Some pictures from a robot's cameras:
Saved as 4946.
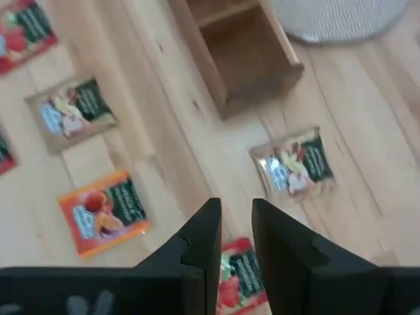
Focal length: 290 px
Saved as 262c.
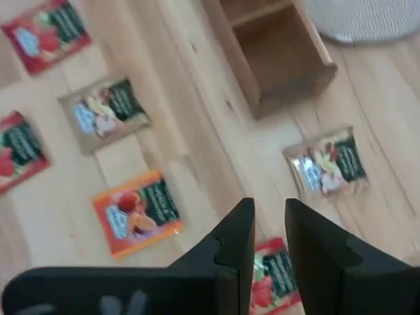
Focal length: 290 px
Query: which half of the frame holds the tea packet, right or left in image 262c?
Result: right
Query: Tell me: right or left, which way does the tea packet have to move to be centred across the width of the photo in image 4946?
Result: left
